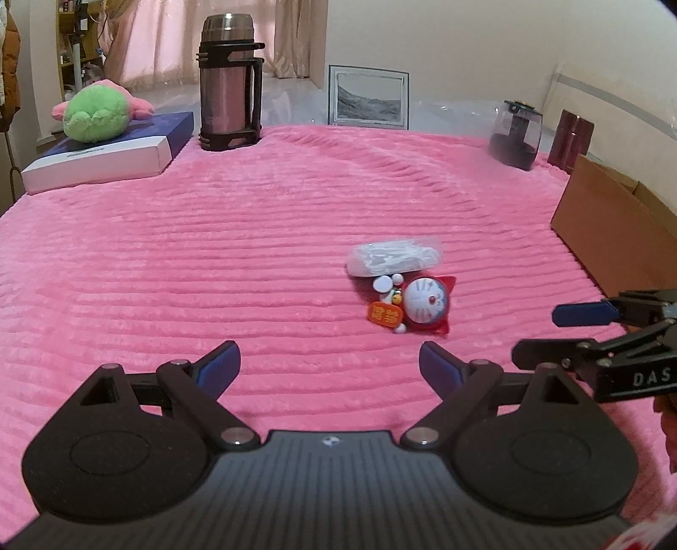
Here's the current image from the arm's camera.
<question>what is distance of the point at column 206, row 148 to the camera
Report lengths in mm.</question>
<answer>586 millimetres</answer>
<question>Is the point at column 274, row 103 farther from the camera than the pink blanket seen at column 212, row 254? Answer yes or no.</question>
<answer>Yes</answer>
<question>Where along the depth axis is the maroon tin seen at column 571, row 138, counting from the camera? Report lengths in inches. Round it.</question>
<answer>25 inches</answer>
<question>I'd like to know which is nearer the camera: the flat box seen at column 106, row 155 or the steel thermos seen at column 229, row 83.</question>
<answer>The flat box</answer>
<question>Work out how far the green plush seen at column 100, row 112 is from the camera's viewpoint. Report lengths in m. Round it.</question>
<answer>0.43 metres</answer>
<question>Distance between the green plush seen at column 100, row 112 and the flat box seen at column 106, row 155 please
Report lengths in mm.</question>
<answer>99 millimetres</answer>
